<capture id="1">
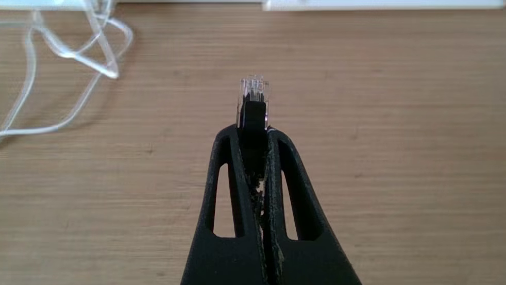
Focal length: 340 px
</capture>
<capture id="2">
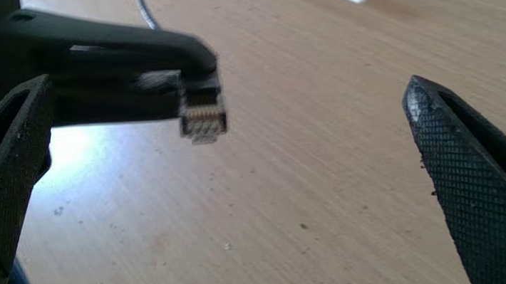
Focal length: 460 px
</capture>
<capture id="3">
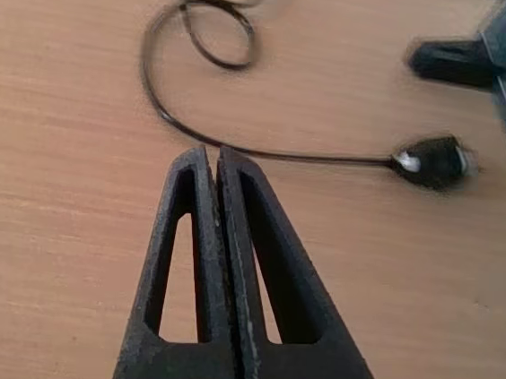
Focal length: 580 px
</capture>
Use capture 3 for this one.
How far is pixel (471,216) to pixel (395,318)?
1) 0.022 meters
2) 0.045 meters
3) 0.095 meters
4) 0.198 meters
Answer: 3
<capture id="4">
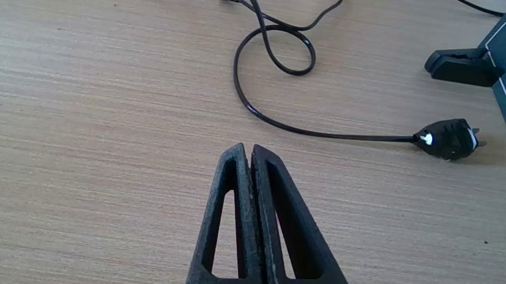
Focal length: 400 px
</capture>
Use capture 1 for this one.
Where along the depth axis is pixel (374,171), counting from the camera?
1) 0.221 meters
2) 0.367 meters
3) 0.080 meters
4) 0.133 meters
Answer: 1
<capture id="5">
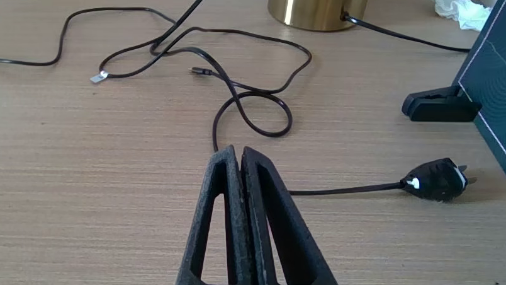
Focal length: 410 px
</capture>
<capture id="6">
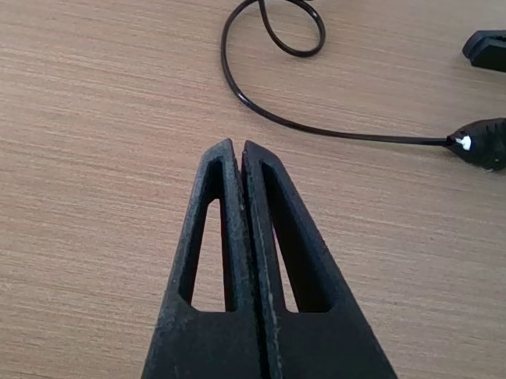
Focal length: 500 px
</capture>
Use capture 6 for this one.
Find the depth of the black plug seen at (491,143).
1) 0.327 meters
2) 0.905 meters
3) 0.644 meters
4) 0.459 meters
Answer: 1
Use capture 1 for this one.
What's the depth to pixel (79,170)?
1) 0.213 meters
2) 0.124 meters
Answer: 1
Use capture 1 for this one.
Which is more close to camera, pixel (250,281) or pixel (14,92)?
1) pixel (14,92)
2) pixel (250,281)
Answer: 2
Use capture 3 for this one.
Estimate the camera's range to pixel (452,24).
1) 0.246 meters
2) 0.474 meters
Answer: 2
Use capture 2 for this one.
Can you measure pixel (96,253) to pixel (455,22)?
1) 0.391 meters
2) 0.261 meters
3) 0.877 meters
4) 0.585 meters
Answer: 1
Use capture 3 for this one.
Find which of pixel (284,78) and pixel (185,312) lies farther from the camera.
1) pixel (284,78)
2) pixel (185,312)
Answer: 1
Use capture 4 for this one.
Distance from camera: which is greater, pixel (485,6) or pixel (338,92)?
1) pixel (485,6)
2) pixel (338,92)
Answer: 1
